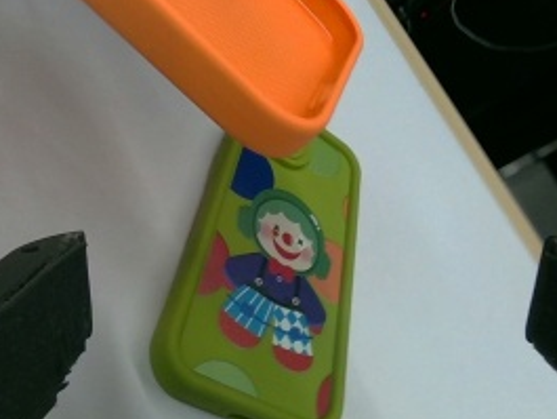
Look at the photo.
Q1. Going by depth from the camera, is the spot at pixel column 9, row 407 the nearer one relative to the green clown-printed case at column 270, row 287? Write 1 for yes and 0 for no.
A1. 1

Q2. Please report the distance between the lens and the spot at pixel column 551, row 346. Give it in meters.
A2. About 0.085 m.

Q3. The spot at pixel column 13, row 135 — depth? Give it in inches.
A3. About 5.9 in.

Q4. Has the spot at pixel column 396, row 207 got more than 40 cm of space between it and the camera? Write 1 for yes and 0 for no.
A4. 0

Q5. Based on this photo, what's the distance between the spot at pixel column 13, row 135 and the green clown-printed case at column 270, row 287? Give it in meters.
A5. About 0.105 m.

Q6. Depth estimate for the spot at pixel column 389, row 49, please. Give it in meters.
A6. About 0.379 m.

